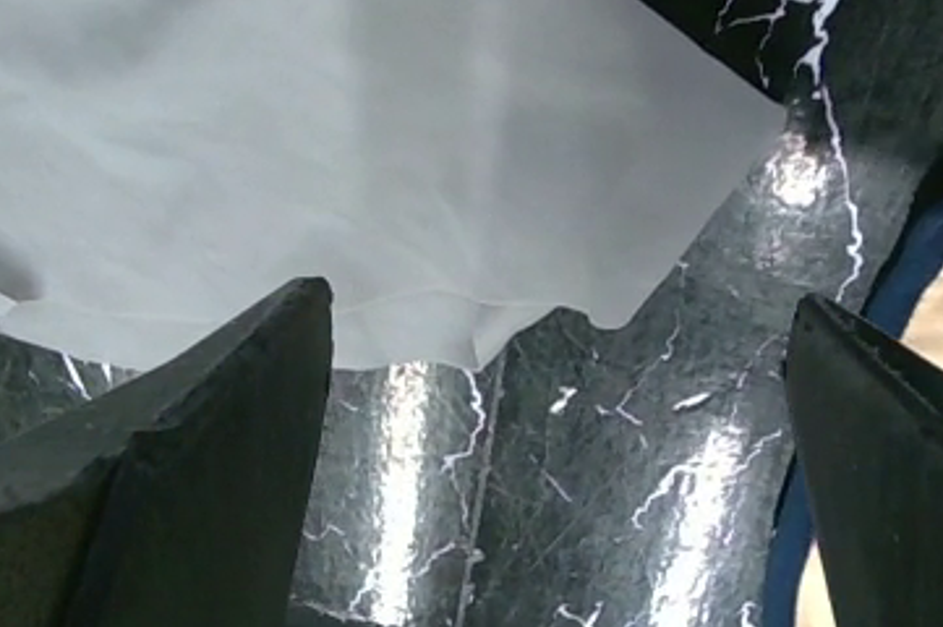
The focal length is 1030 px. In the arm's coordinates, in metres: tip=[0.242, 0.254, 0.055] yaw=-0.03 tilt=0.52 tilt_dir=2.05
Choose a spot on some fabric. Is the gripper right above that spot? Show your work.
Fabric: at (139, 35)
Going straight down, the gripper lands at: (620, 192)
Offset right in the image ≈ -0.096 m
Offset up in the image ≈ 0.024 m
Image right, in the arm's axes = (cos(yaw), sin(yaw)) = (cos(-0.03), sin(-0.03)) = (1.000, -0.030)
Image up, in the arm's axes = (-sin(yaw), cos(yaw)) = (0.030, 1.000)
Move = offset right × image right + offset up × image up = -0.096 × (1.000, -0.030) + 0.024 × (0.030, 1.000) = (-0.095, 0.027) m
Target = tip + move = (0.242, 0.254) + (-0.095, 0.027) = (0.147, 0.281) m
Length of the move = √((-0.095)² + 0.027²) = 0.099 m
Lined up (within 0.02 m)? 0.099 ≥ 0.02, so no
